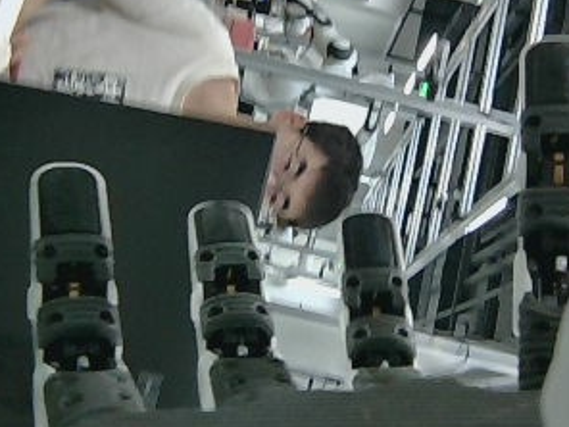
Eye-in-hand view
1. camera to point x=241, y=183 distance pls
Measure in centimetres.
Roughly 72.7 centimetres
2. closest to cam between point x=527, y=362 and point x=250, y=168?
Point x=527, y=362
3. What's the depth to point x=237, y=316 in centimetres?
Roughly 21.2 centimetres
